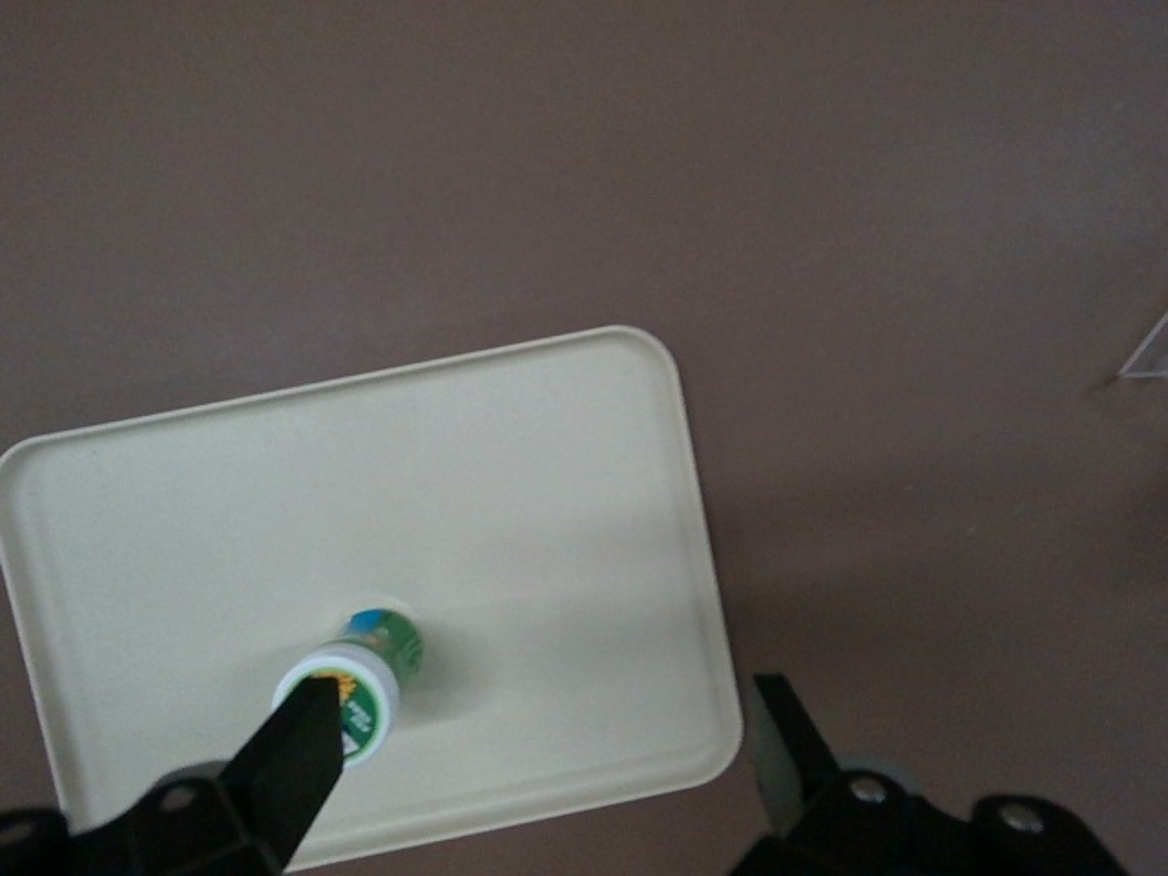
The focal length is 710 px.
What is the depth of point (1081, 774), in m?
0.427
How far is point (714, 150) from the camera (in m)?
0.399
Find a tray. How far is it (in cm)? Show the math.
Position in the image: (458, 495)
Opposite edges: (31, 680), (710, 549)
Apparent span = √((710 − 31)² + (680 − 549)²) = 692 px
Physical span ≈ 39.1 cm
Distance from the camera = focal length × physical span ÷ apparent span = 710 × 39.1 ÷ 692 = 40.1 cm
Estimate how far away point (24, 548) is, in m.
0.390
